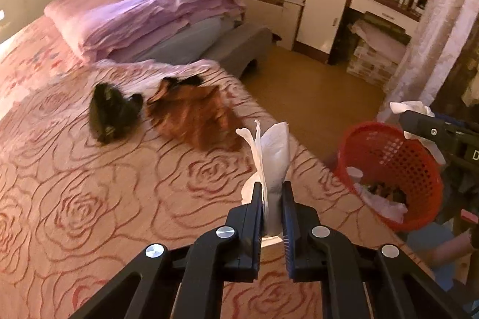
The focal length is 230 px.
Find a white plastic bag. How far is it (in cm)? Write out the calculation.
Location: (270, 149)
Endpoints: (262, 135), (266, 236)
Span in the image = sqrt((266 - 262)^2 + (236 - 135)^2) = 101 px
Real span: about 5.0 cm
Depth = focal length * real span / span in the image = 230 * 5.0 / 101 = 11.4 cm
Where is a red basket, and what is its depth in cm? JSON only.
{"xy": [375, 147], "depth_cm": 39.7}
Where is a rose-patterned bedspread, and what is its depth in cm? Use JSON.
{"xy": [136, 182], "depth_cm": 18.9}
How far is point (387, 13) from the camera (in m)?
1.133
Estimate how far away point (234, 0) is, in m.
1.023
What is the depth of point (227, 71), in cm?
107.0
